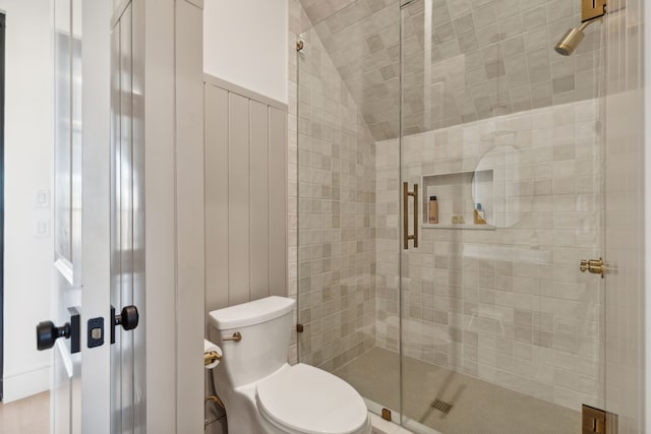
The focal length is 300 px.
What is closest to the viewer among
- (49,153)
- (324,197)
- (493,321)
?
(49,153)

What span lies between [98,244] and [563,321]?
1770mm

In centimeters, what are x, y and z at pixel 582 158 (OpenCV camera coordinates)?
(109, -25, 129)

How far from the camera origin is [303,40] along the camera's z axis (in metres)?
1.90

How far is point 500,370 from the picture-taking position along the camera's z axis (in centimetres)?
153

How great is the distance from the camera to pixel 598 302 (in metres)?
1.27

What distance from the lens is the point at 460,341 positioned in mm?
1630

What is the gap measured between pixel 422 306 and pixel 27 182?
1667mm

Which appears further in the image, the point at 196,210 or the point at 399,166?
the point at 399,166

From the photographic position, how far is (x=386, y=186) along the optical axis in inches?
72.8

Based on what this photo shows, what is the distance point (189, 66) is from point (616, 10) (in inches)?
32.4

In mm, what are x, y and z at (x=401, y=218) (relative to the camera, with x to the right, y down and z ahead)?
(417, 6, 1671)

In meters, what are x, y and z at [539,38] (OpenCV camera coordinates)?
(0.96, -0.80, 1.36)

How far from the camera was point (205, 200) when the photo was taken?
1.43 meters

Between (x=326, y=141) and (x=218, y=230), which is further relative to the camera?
(x=326, y=141)

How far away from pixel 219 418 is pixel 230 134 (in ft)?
4.54

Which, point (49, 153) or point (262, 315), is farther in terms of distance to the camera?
point (262, 315)

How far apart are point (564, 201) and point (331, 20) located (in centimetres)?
162

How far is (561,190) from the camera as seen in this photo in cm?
136

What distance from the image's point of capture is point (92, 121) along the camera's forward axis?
0.53 m

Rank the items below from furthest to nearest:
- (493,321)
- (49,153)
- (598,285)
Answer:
(493,321) → (598,285) → (49,153)

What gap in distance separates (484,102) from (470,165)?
0.31 m

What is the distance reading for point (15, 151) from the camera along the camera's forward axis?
56cm
